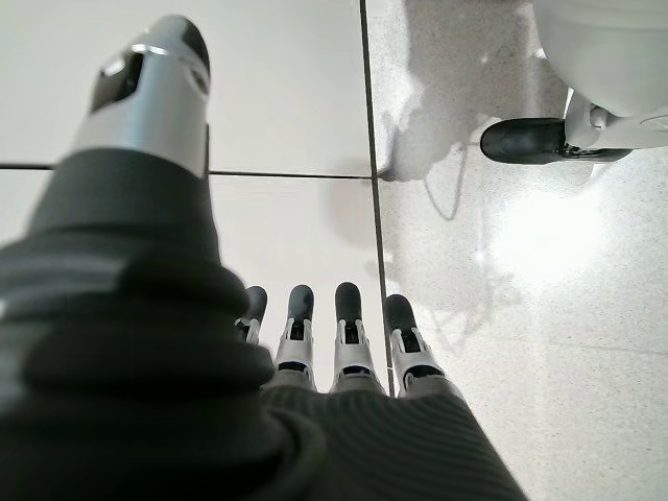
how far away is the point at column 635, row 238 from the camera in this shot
482 millimeters
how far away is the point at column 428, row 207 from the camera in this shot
593 millimeters
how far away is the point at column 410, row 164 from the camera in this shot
594 millimeters
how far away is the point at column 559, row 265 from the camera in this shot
526 millimeters
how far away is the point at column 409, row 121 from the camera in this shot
584 millimeters
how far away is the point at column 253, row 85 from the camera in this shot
302 millimeters
